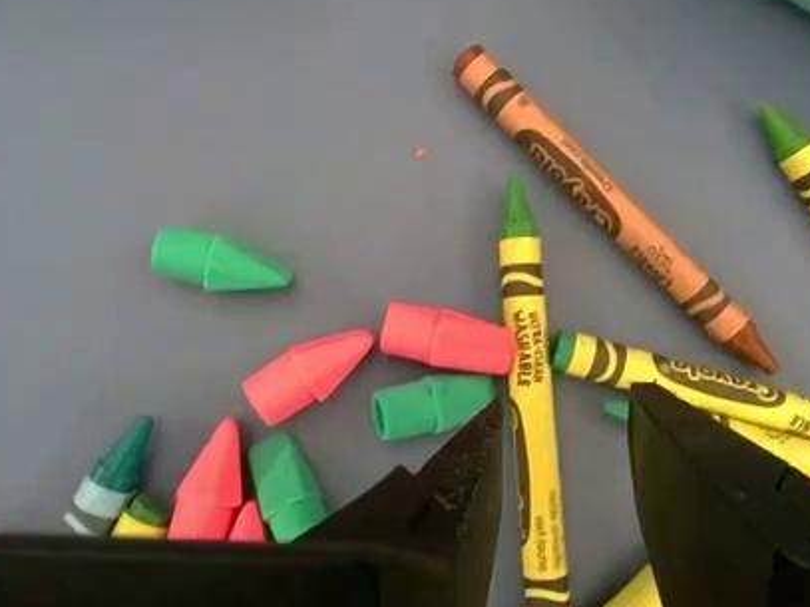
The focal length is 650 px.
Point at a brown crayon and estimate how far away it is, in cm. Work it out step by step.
Pixel: (510, 104)
Opposite edges: (460, 54), (771, 371)
Apparent size = √((771 − 460)² + (371 − 54)²) = 444 px
Real size ≈ 9.3 cm
Depth = focal length × real size ÷ apparent size = 650 × 9.3 ÷ 444 = 13.6 cm
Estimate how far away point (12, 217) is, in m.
0.126
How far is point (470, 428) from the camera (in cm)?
8.6
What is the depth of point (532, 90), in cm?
14.0
